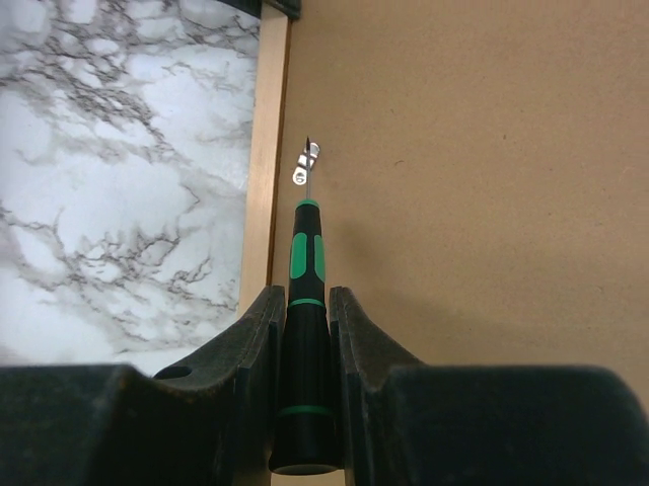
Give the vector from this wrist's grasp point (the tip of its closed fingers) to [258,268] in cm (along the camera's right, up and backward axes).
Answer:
(-3.1, 0.7, -6.6)

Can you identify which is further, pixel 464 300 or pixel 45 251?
pixel 45 251

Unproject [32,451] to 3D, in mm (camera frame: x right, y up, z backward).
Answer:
(-22, -16, -30)

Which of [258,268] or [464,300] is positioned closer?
[464,300]

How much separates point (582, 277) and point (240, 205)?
0.181 m

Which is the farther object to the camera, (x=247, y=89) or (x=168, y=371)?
(x=247, y=89)

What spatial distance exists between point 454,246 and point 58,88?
0.274m

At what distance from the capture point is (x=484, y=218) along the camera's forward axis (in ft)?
0.629

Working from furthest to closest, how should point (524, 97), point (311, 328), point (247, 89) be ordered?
point (247, 89) → point (524, 97) → point (311, 328)

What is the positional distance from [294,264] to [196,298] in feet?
0.416

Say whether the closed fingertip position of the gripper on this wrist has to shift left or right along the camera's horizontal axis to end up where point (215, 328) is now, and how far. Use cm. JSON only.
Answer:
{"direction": "left", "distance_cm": 6.1}

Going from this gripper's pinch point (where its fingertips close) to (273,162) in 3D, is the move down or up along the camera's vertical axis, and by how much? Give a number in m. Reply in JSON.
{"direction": "up", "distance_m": 0.064}

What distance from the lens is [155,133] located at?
24.8 centimetres

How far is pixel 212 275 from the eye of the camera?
240mm

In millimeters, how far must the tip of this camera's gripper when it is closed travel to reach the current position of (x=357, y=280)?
62

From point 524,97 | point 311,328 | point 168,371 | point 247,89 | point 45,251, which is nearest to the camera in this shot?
point 168,371

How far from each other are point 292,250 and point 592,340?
14.6 cm

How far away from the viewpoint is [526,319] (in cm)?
18.8

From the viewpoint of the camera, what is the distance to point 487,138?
191 mm

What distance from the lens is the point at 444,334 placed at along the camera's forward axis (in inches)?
7.76

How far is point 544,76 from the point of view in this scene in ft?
0.607

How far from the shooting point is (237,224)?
23.5 centimetres

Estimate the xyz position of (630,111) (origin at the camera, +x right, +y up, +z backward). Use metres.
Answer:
(0.136, 0.060, -0.177)

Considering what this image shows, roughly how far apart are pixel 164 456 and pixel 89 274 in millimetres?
253

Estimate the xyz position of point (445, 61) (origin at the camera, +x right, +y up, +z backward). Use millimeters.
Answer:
(58, 91, -195)

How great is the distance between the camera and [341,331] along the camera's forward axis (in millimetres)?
102

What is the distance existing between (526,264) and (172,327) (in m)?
0.204
